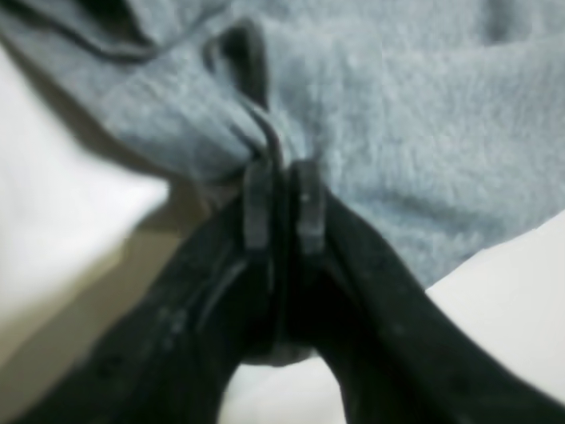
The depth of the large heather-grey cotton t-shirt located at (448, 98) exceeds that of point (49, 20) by 48 mm.
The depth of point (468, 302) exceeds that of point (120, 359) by 131 mm.
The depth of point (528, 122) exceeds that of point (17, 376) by 65 mm.
